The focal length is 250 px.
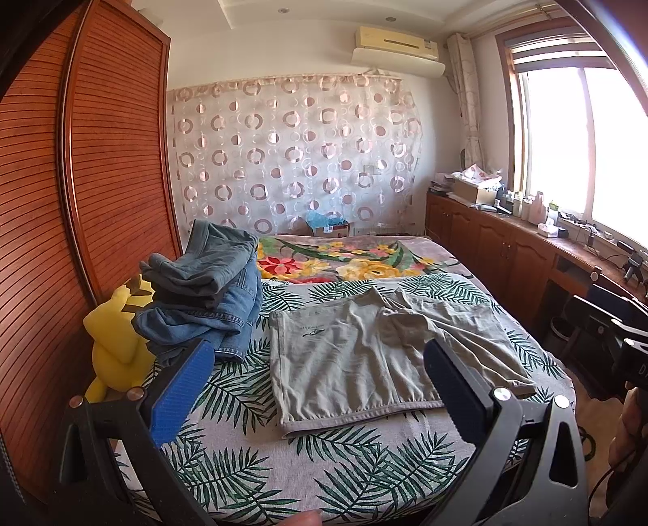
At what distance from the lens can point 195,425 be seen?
0.763 ft

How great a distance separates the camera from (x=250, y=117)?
173.7 centimetres

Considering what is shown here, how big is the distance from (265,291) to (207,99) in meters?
2.045

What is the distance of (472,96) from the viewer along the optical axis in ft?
4.754

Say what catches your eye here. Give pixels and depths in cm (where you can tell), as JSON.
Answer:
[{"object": "plush floral blanket", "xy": [344, 259], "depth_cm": 130.6}, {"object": "yellow plush toy", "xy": [118, 344], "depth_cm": 42.1}, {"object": "palm-leaf cover", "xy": [251, 457], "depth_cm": 20.3}, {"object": "wooden worktop", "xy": [539, 238]}]

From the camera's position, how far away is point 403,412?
0.251m

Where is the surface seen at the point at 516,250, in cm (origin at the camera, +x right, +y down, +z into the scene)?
(121.0, -13.8, 116.5)

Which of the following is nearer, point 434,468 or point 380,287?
point 434,468

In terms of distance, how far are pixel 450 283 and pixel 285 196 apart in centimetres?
178.0

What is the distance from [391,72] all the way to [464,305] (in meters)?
2.254

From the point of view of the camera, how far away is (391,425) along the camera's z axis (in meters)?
0.240

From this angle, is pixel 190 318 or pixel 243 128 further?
pixel 243 128

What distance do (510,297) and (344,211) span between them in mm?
1526

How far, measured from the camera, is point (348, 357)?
1.107 feet

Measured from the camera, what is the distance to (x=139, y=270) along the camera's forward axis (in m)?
0.852

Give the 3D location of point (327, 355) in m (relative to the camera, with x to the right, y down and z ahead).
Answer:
(0.014, 0.118, 0.346)

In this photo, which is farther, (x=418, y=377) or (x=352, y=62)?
(x=352, y=62)

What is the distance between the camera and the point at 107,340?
1.352 feet
